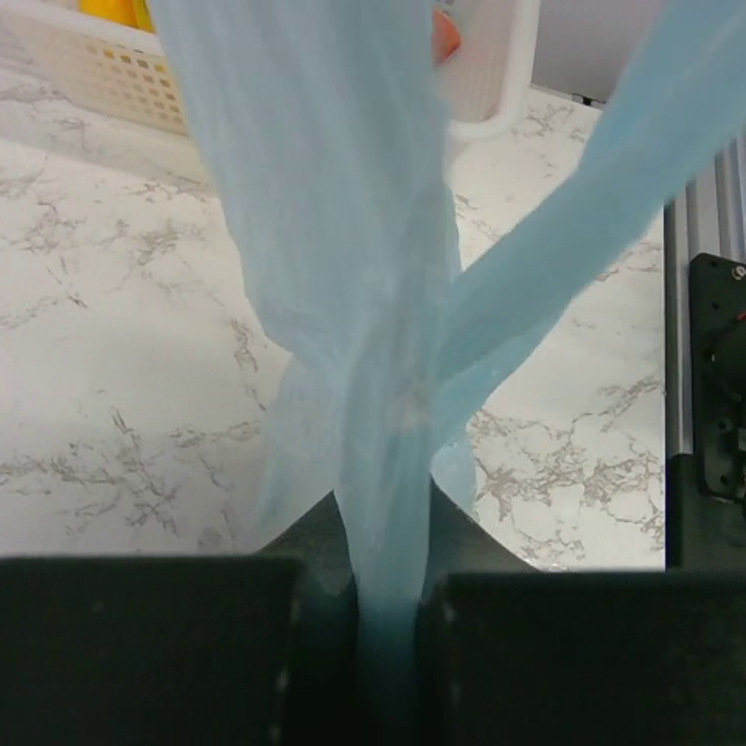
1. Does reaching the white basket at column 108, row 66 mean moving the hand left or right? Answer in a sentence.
Horizontally, the white basket at column 108, row 66 is offset from the gripper to the left.
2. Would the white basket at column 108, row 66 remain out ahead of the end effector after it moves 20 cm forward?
Yes.
